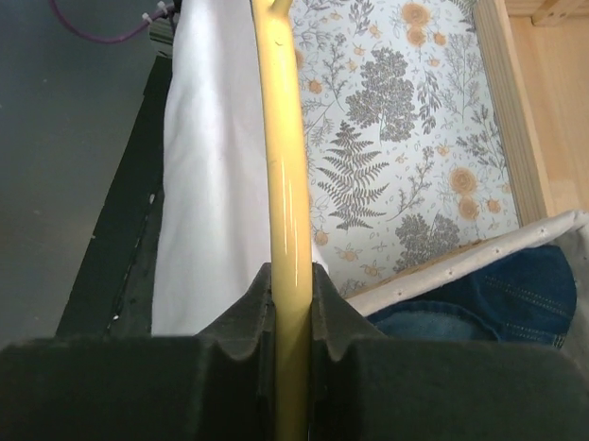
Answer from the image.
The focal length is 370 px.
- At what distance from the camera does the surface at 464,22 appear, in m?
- about 0.589 m
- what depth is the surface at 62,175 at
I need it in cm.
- about 47.3 cm
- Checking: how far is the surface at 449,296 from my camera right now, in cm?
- about 33.9 cm
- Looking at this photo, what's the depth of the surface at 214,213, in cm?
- about 18.1 cm
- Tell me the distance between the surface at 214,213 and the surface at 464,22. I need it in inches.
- about 23.7 in
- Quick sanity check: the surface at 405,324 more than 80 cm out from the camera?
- no
